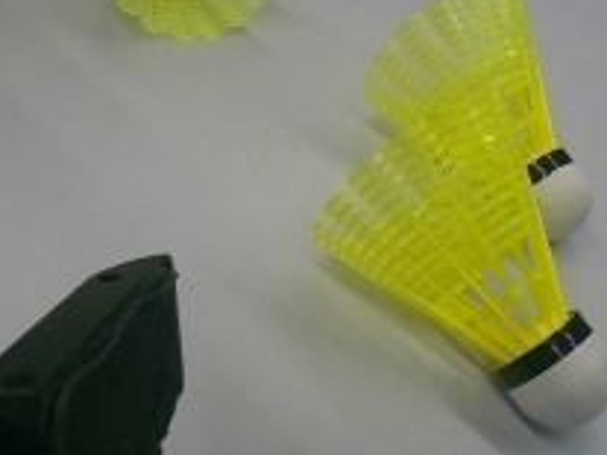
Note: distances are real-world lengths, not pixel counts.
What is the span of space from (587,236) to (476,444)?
0.095 metres

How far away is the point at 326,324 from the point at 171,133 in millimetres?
87

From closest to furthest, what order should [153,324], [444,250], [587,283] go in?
[153,324] < [444,250] < [587,283]

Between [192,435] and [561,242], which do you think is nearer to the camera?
[192,435]

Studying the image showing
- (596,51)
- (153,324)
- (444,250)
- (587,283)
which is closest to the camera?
(153,324)

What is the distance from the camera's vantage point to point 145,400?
83 millimetres

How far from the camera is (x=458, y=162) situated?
143 mm

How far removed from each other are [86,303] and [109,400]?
0.014 meters

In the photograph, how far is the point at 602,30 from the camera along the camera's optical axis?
0.319 meters

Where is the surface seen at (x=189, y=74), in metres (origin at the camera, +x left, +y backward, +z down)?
(0.041, -0.240, -0.055)

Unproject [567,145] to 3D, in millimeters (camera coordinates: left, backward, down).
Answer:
(-106, -247, -33)

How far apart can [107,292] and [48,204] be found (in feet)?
0.380

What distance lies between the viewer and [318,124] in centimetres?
23.2

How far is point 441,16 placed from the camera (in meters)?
0.197

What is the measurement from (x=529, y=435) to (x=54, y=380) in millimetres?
130

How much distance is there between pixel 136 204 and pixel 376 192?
0.265 feet

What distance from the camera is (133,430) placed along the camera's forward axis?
0.079m

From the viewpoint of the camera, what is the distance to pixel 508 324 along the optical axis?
0.148 meters

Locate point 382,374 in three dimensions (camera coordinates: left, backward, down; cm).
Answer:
(-2.1, -16.5, 3.9)

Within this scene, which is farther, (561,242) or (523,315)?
(561,242)

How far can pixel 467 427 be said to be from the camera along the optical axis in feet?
0.517

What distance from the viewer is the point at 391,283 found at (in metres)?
0.159

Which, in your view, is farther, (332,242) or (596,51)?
(596,51)
